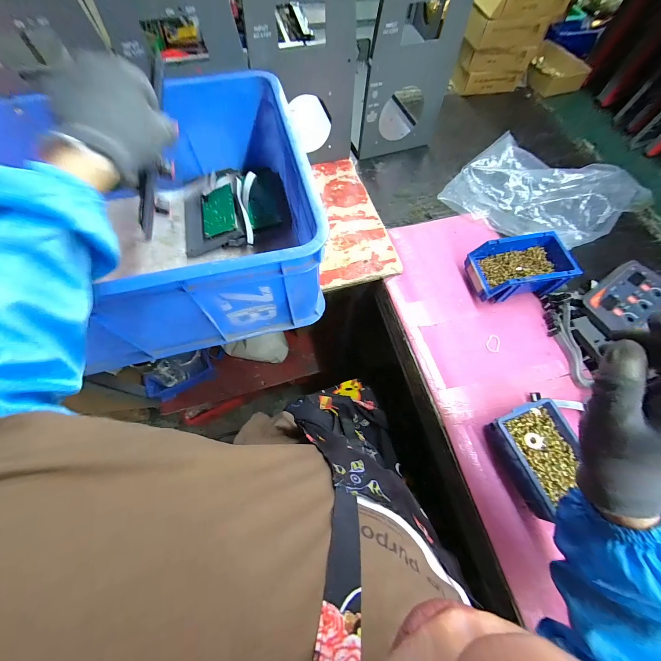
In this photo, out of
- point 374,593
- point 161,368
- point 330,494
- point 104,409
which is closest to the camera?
point 374,593

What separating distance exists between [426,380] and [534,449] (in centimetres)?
17.5

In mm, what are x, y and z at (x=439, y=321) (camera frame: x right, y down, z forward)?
(205, -18, 526)

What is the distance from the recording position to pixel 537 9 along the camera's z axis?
63.2cm

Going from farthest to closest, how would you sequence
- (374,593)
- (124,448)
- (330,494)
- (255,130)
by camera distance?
(255,130)
(330,494)
(124,448)
(374,593)

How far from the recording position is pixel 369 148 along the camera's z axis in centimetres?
69.5

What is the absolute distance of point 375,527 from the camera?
0.683ft

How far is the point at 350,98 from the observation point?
58.0 centimetres

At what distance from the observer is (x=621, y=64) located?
2.369 feet

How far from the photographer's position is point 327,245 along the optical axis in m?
0.587

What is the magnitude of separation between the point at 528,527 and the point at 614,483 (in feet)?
0.825

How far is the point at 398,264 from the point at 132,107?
45.4cm

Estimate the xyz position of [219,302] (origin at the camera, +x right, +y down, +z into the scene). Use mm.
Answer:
(-157, -39, 394)

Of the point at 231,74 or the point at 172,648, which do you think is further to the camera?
the point at 231,74

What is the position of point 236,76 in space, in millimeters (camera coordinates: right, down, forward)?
(-165, -448, 493)

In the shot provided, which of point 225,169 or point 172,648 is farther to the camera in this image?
point 225,169

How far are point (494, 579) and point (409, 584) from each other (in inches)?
13.79

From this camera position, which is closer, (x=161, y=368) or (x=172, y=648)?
(x=172, y=648)

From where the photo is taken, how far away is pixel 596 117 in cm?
78.4

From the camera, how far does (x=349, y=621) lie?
145 millimetres

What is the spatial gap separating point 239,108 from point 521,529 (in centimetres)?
84.2

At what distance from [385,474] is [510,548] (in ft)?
0.859

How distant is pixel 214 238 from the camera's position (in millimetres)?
542
